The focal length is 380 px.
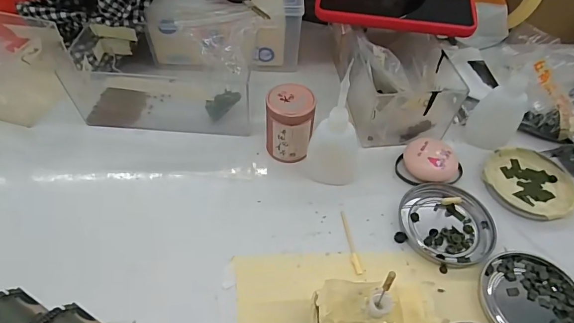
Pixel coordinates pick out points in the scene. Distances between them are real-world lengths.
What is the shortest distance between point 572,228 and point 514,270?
0.250 feet

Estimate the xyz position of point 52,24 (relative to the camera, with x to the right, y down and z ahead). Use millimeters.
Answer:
(-241, -141, 390)

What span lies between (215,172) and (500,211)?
26.6cm

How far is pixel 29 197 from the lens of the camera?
1.126 ft

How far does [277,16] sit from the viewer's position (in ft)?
1.32

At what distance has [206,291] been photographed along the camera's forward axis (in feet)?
0.95

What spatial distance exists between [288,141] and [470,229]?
0.18 meters

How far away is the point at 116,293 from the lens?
29.1 cm

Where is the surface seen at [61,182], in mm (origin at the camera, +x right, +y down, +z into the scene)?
(-210, 20, 355)

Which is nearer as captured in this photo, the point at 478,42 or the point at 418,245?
the point at 418,245

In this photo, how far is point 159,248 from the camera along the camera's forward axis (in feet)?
1.04

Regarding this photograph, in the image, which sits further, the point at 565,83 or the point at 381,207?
the point at 565,83

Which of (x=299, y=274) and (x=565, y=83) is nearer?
(x=299, y=274)

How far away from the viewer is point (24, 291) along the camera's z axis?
11.28 inches

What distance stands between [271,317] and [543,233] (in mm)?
247

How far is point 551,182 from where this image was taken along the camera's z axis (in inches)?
14.45

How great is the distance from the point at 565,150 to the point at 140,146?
42.7cm

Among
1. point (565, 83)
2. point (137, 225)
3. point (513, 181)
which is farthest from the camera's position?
point (565, 83)

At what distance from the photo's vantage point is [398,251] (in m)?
0.32

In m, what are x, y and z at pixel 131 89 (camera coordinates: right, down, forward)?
(-0.174, -0.080, 0.425)

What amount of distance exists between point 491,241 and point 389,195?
0.09m

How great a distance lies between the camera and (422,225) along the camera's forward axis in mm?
331

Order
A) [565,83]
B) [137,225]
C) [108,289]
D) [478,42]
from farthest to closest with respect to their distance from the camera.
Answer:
1. [478,42]
2. [565,83]
3. [137,225]
4. [108,289]
